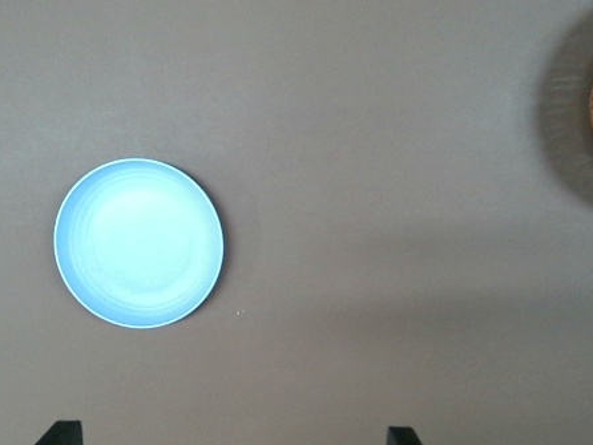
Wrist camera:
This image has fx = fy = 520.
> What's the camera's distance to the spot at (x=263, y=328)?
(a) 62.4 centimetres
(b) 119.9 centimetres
(a) 62.4 centimetres
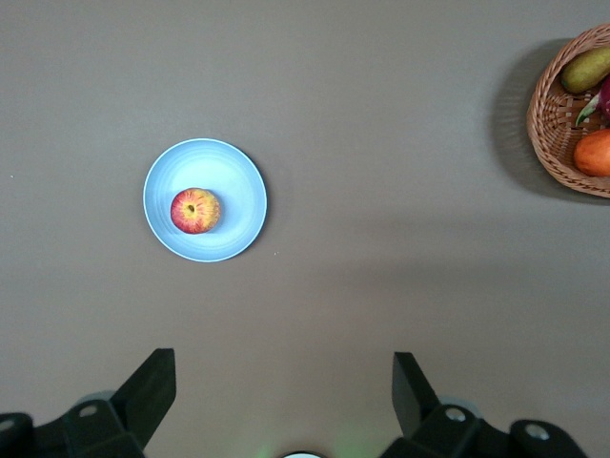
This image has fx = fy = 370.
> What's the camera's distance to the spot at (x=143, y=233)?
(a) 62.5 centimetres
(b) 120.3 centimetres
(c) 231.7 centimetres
(a) 62.5 centimetres
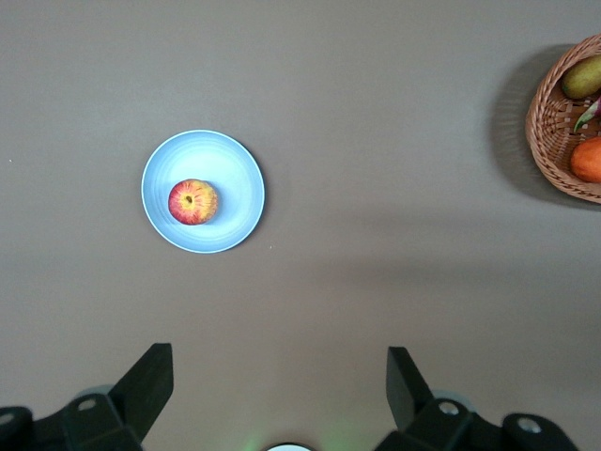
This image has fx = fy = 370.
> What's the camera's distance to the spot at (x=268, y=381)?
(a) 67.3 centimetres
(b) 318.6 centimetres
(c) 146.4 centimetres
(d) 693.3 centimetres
(a) 67.3 centimetres
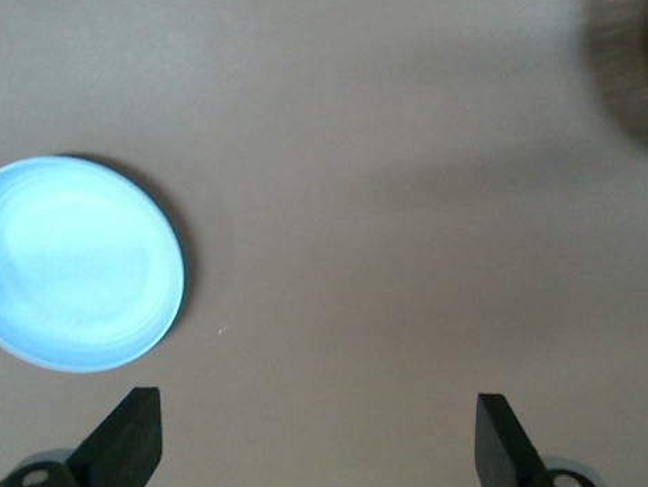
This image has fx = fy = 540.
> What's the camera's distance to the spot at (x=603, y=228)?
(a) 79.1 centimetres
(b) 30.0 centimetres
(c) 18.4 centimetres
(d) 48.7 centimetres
(d) 48.7 centimetres
